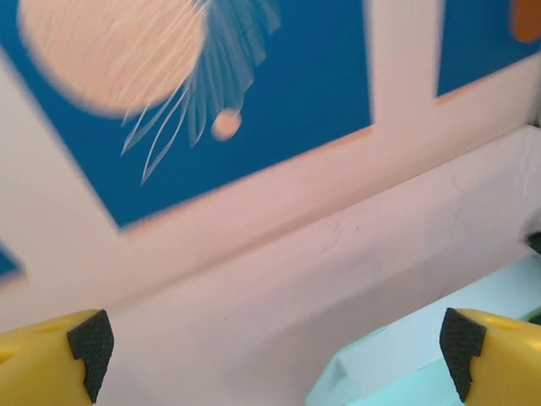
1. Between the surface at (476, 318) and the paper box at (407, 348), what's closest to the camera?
the surface at (476, 318)
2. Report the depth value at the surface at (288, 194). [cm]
about 53.9 centimeters
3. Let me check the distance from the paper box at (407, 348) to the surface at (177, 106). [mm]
about 354 millimeters
